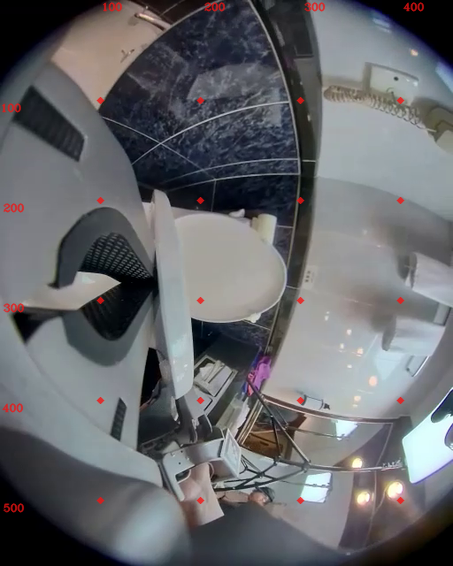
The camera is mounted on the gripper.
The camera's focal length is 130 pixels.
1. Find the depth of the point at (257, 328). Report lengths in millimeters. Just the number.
631
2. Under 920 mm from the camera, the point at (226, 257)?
Yes
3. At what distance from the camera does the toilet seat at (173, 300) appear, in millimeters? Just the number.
81
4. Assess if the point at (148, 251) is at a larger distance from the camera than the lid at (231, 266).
No
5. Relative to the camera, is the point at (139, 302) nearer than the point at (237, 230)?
Yes
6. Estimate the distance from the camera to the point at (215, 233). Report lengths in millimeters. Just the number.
386
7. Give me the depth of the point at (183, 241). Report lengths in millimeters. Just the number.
420
